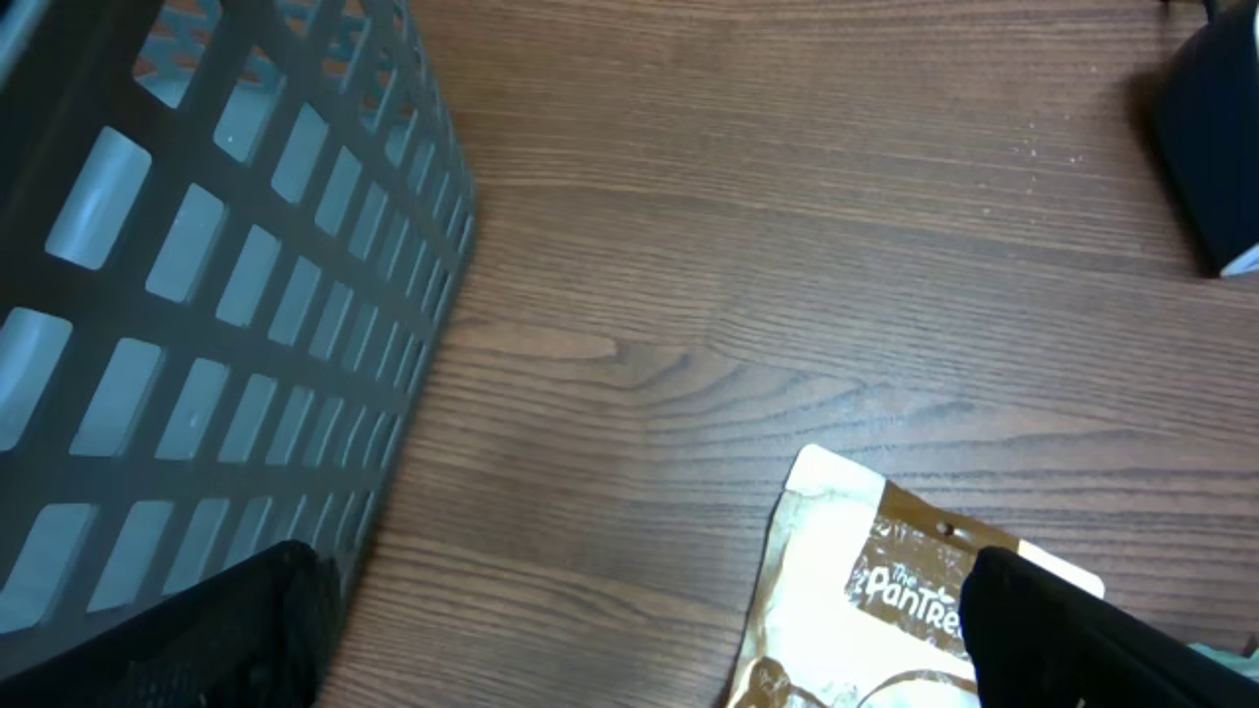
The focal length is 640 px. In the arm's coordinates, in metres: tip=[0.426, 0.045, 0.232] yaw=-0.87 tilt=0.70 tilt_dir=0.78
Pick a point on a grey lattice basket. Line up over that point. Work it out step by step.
Grey lattice basket: at (239, 195)
Where the gripper would land: (657, 534)
Offset right in the picture ≈ -0.104 m
Offset up in the picture ≈ 0.089 m
Picture right, in the arm's axes = (cos(yaw), sin(yaw)) = (cos(-0.87), sin(-0.87)) = (0.645, -0.764)
Picture up, in the arm's axes = (-sin(yaw), cos(yaw)) = (0.764, 0.645)
Move = offset right × picture right + offset up × picture up = -0.104 × (0.645, -0.764) + 0.089 × (0.764, 0.645) = (0.001, 0.137) m
New position = tip + move = (0.426, 0.045) + (0.001, 0.137) = (0.427, 0.182) m
Length of the move = √(0.001² + 0.137²) = 0.137 m
Lined up before the move (within 0.02 m)? 0.137 ≥ 0.02, so no
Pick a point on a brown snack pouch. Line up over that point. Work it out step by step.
Brown snack pouch: at (854, 622)
Where the gripper would land: (657, 534)
Offset right in the picture ≈ 0.095 m
Offset up in the picture ≈ -0.039 m
Picture right, in the arm's axes = (cos(yaw), sin(yaw)) = (cos(-0.87), sin(-0.87)) = (0.645, -0.764)
Picture up, in the arm's axes = (-sin(yaw), cos(yaw)) = (0.764, 0.645)
Move = offset right × picture right + offset up × picture up = 0.095 × (0.645, -0.764) + (-0.039) × (0.764, 0.645) = (0.031, -0.098) m
New position = tip + move = (0.426, 0.045) + (0.031, -0.098) = (0.457, -0.053) m
Length of the move = √(0.031² + (-0.098)²) = 0.103 m
Lined up before the move (within 0.02 m)? 0.103 ≥ 0.02, so no
